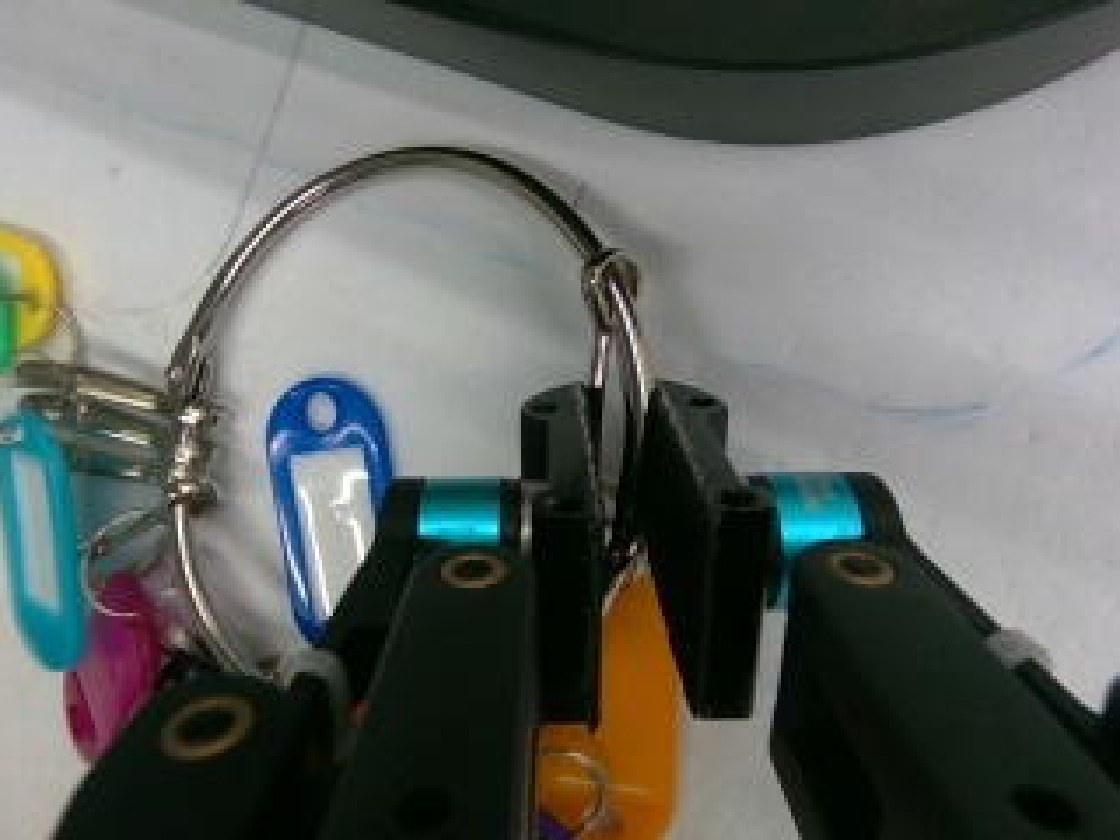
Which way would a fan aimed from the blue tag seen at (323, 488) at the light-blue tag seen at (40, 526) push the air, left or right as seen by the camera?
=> left
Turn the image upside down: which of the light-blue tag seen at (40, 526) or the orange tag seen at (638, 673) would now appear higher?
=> the orange tag
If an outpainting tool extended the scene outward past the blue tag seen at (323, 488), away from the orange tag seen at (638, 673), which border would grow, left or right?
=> left
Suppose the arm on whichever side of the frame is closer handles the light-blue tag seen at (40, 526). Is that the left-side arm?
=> yes
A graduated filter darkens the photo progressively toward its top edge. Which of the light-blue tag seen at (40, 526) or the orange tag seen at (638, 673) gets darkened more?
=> the light-blue tag
